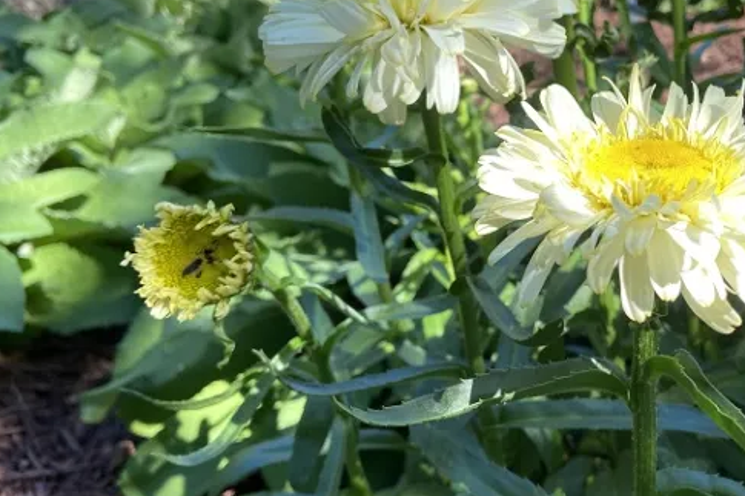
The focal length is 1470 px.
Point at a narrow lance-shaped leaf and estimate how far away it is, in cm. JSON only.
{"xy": [495, 392], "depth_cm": 43.3}
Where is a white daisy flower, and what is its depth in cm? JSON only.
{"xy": [656, 197], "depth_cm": 38.6}
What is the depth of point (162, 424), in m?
0.720
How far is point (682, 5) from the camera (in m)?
0.668
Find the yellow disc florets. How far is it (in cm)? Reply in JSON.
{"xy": [191, 260], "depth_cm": 50.9}
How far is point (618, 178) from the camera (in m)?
0.411
